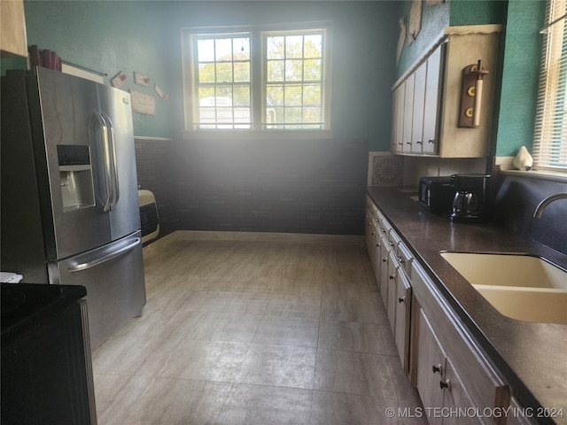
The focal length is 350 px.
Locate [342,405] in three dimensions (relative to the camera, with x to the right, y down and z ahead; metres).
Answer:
(0.30, 0.99, 1.81)

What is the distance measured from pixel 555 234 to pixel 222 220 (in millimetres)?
4127

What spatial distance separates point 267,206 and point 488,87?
3.28 metres

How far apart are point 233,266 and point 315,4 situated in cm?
350

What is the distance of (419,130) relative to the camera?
9.87ft

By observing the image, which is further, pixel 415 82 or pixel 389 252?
pixel 415 82

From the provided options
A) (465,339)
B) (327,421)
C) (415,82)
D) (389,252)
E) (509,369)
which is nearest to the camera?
(509,369)

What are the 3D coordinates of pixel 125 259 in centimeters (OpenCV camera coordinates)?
(-116, 35, 259)

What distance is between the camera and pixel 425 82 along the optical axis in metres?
2.80

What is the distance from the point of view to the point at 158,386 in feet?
6.47

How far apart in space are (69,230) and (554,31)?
3.00 meters

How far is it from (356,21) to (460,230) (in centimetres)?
357

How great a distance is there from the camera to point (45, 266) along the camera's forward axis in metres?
2.03

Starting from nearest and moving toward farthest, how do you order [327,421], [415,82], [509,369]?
1. [509,369]
2. [327,421]
3. [415,82]

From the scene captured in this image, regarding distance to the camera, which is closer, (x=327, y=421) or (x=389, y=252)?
(x=327, y=421)

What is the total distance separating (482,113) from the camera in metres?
2.29

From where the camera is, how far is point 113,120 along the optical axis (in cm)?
243

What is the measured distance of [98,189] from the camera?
2.32 metres

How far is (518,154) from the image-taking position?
2164mm

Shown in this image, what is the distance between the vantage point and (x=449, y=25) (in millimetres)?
2281

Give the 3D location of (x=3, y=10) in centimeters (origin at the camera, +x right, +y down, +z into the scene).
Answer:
(-98, -71, 124)

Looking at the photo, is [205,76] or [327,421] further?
[205,76]

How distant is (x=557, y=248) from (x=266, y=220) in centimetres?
377
